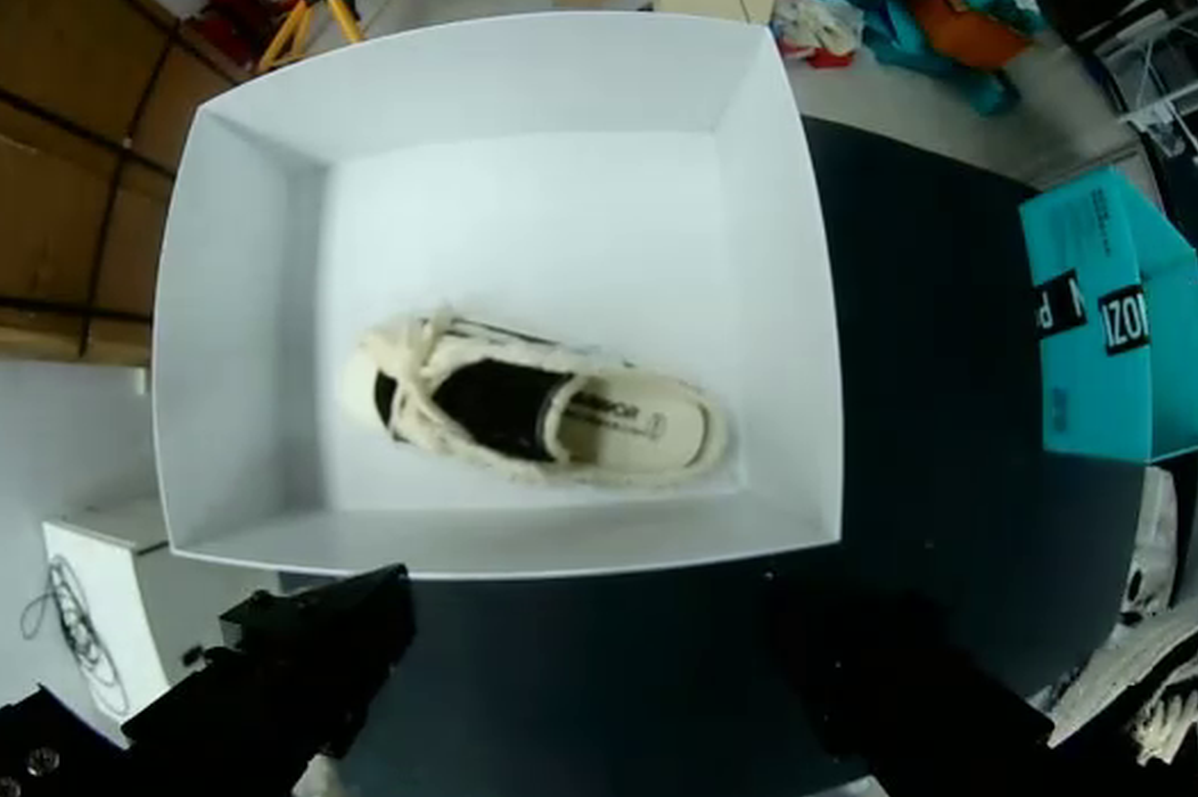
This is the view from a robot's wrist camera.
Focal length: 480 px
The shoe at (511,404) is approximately 0.080 meters in width.
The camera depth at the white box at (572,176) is 0.339 meters.
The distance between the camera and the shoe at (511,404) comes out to 0.278 meters.
